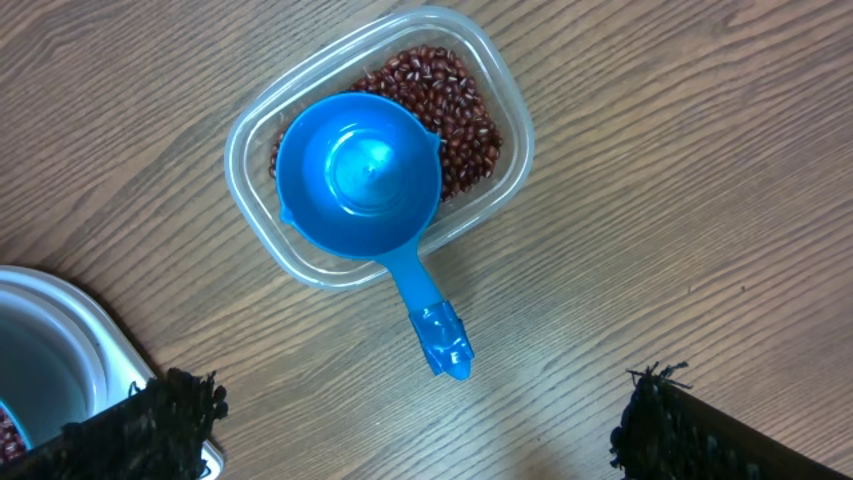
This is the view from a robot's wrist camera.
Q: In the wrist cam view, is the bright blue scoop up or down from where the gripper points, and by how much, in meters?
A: up 0.001
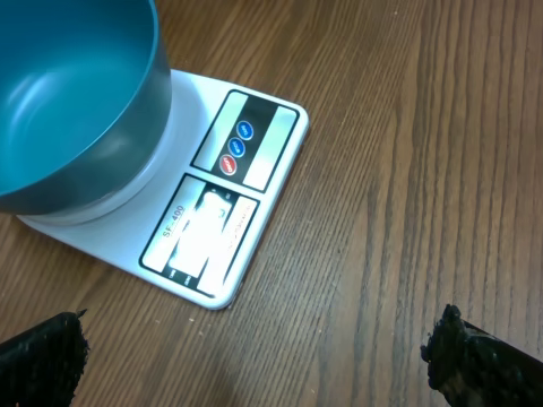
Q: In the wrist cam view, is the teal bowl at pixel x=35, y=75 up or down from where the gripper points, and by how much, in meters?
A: up 0.039
